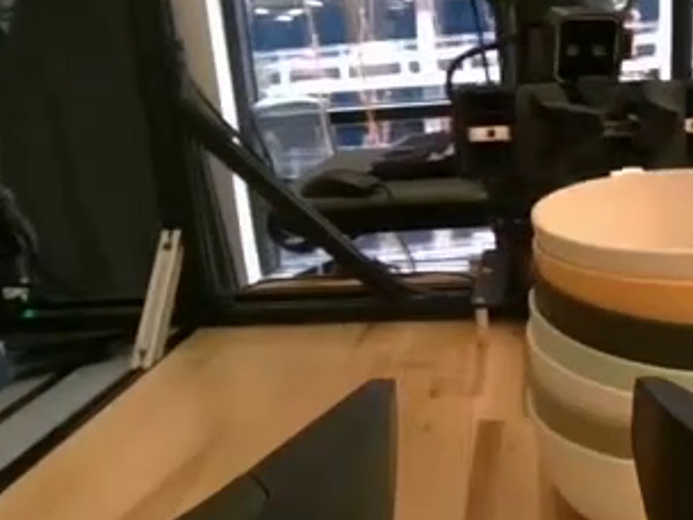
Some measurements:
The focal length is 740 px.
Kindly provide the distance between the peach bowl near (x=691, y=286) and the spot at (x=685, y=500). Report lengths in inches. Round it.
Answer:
8 in.
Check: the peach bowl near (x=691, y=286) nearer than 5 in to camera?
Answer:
No.
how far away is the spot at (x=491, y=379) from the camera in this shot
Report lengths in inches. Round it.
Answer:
24 in.
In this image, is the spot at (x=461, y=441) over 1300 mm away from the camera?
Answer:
No.
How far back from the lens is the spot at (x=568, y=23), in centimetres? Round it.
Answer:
49 cm.
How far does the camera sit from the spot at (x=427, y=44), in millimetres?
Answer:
3562 mm.
